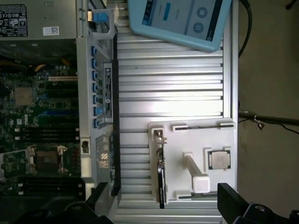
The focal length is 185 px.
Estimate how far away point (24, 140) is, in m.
0.45
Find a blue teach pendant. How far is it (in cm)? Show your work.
Location: (177, 18)
Opposite edges: (130, 26), (224, 26)
Size in pixels = 224 - 130 = 94 px
Real size ≈ 21.0 cm
Depth = focal length · real size / size in pixels = 185 · 21.0 / 94 = 41.3 cm
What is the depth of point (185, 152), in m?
0.45
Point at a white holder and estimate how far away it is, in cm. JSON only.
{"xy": [220, 140], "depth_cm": 44.6}
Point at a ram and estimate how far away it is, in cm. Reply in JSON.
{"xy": [205, 126], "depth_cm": 44.4}
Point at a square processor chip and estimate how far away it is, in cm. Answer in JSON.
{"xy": [218, 159], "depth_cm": 43.7}
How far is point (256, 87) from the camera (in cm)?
128.4
